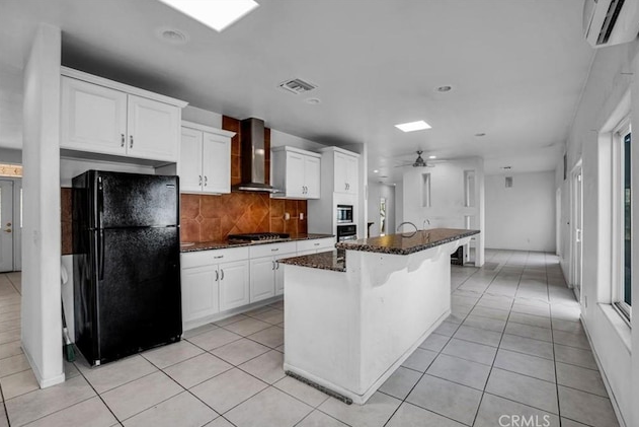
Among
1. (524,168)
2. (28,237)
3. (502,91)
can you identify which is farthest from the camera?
(524,168)

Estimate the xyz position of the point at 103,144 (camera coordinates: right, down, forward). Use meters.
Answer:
(-1.81, -0.58, 2.68)

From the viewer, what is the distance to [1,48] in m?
2.54

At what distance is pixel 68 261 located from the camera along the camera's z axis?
3085 mm

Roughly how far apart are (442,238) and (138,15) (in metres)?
2.69

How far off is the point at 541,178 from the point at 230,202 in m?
10.1

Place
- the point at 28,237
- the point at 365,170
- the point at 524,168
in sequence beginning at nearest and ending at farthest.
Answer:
the point at 28,237 → the point at 365,170 → the point at 524,168

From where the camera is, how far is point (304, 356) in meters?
2.35

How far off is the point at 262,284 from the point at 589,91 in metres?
4.08

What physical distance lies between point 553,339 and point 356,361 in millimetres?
2363

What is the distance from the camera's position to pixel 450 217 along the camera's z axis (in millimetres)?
7726

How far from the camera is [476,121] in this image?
456 centimetres

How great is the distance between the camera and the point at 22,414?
78.8 inches

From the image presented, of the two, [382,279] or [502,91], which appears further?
[502,91]

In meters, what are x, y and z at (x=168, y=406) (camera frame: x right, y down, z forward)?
(-0.98, 1.25, 2.07)

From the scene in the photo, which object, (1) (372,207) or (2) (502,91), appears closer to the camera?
(2) (502,91)

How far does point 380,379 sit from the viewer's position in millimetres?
2290

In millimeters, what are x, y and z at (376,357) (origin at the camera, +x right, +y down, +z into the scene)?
(398, 1012, 2242)

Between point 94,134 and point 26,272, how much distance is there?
1319 mm

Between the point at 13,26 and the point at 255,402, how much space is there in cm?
309

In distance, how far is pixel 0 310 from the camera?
4.22 metres

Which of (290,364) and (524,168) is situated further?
(524,168)

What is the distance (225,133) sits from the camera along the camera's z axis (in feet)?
13.3
